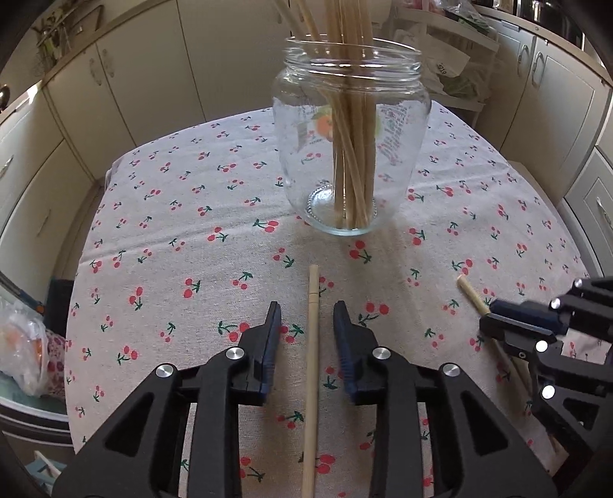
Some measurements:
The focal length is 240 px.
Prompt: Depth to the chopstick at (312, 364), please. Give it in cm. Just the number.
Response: 11.5

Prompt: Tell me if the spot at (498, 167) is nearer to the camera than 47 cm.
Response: Yes.

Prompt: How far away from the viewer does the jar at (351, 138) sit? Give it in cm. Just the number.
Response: 11.8

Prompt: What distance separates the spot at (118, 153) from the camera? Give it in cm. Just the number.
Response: 79.4

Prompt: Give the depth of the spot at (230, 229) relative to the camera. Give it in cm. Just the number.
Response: 16.7

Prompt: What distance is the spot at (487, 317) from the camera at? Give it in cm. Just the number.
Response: 10.9

